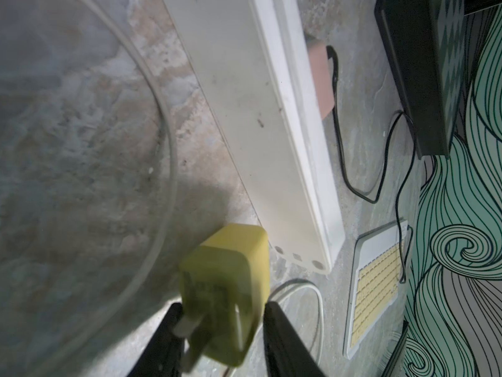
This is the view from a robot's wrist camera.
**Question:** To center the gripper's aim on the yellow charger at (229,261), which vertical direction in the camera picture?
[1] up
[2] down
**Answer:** 1

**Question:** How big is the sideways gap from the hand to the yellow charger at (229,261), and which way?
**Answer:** right: 0.002 m

